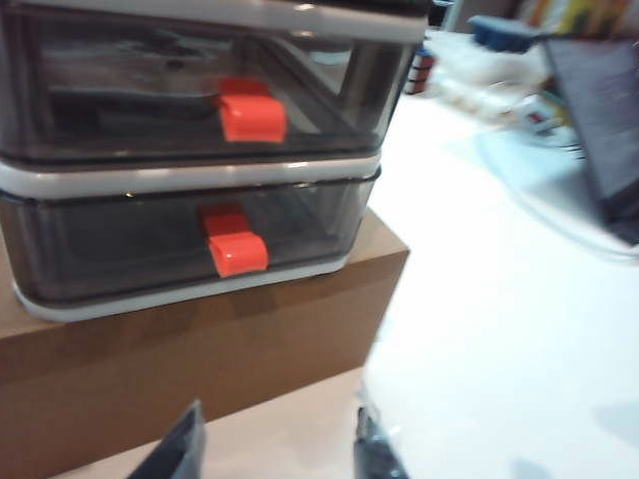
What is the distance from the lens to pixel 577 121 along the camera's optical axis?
1.656ft

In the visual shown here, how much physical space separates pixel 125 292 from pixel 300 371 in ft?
0.40

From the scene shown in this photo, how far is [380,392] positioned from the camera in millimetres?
270

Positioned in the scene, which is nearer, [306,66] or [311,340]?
[306,66]

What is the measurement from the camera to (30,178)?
0.409 ft

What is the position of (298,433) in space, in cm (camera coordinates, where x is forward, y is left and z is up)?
(24.0, 1.1, -10.0)

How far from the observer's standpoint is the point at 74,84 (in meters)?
0.12

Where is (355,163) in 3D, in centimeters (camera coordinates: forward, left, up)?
(18.0, -1.4, 2.9)

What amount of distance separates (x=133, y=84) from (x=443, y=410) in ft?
0.77

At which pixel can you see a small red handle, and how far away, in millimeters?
(236, 253), 154 millimeters

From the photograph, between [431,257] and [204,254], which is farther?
[431,257]

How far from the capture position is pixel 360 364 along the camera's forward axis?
28.3 centimetres

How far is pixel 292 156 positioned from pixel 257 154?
0.01m

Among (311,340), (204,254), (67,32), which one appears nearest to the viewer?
(67,32)

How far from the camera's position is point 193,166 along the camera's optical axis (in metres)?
0.15

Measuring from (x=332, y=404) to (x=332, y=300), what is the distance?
6.8 cm

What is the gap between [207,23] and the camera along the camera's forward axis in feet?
0.41

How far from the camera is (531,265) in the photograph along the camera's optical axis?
0.41 meters
